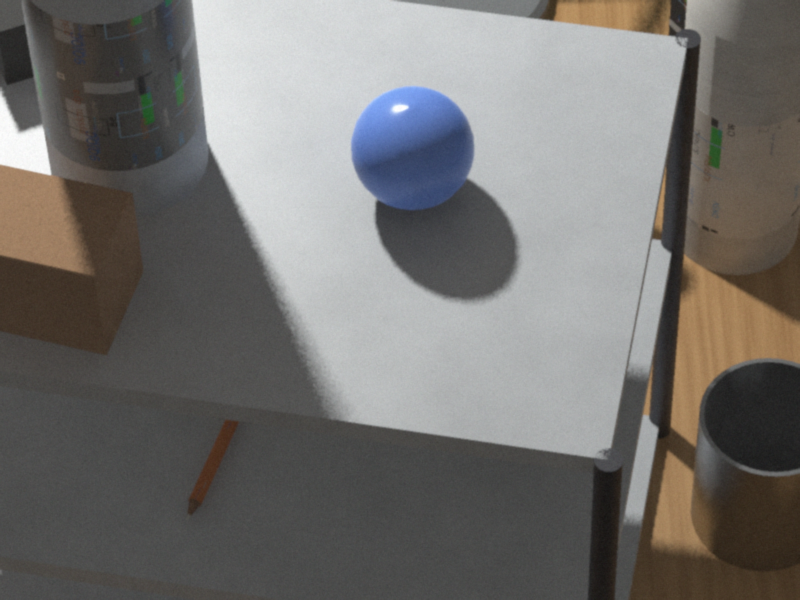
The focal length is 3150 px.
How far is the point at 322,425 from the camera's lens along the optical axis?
1637 mm

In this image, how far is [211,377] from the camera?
164.9cm

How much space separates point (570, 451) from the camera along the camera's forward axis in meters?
1.615

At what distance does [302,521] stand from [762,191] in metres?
0.458

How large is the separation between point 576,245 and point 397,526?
0.713 ft

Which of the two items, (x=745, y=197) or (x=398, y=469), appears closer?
(x=398, y=469)

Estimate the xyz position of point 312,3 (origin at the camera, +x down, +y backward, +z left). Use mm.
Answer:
(-170, -1811, 50)

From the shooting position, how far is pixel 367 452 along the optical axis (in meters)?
1.842

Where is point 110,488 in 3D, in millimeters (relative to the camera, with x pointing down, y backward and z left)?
(109, -1831, 168)

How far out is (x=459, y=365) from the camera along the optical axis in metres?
1.650

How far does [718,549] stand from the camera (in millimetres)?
2020

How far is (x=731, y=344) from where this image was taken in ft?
6.995

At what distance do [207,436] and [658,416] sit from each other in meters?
0.354

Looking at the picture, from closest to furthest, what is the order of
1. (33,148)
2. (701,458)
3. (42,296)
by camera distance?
(42,296) < (33,148) < (701,458)

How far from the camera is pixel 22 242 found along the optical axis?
1.621 metres

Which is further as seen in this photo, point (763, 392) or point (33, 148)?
point (763, 392)

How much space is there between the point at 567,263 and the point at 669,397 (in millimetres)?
380
